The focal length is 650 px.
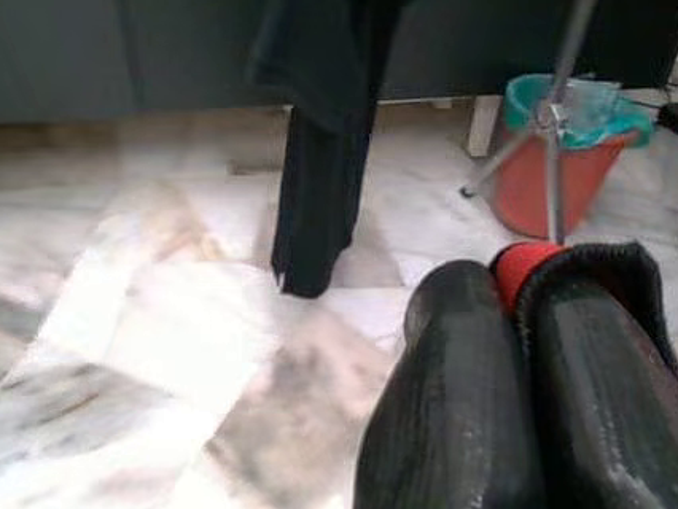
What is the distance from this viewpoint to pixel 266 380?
99.4 centimetres

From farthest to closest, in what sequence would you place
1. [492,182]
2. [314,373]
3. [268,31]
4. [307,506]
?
[492,182]
[314,373]
[307,506]
[268,31]

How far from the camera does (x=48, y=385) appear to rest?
975 mm

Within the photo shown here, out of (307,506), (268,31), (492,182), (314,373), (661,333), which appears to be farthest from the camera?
(492,182)

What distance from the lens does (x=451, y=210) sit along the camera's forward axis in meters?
1.35

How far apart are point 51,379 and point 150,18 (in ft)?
1.89

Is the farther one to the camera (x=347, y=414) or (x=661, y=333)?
(x=347, y=414)

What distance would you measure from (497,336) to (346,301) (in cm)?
106.4

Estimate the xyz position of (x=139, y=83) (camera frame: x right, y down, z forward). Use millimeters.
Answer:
(-332, -288, 1128)

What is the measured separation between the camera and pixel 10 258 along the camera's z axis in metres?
1.18

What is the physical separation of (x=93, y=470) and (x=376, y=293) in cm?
52.6

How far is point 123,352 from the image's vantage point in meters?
1.03

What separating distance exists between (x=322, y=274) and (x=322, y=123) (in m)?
0.31

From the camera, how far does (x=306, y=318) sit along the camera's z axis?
3.590 feet

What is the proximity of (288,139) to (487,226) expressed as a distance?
0.58 metres

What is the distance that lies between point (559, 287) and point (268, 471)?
86.7 centimetres

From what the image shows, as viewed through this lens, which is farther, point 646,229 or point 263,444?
point 646,229

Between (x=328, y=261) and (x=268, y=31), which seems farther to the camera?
(x=328, y=261)

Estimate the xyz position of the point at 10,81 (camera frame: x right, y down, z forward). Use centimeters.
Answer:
(-51.6, -27.2, 107.8)

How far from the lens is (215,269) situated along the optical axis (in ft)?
3.86

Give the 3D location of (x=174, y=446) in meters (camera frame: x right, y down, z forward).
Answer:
(-0.225, 0.265, 0.905)

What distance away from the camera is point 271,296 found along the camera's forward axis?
3.710ft

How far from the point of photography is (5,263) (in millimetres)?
1165
